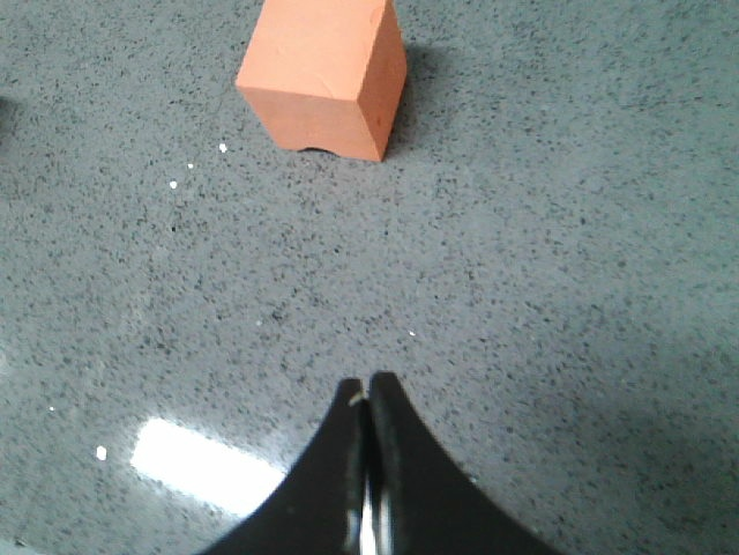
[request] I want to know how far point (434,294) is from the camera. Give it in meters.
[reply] Approximately 0.281 m.
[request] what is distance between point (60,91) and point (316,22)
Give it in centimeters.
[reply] Approximately 20.3 cm.
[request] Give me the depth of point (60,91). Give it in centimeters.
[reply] Approximately 37.1 cm.
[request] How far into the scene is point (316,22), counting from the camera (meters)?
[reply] Approximately 0.267 m.
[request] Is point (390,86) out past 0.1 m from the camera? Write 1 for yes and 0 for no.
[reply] 1
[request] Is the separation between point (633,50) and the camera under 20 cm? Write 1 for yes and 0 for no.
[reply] 0
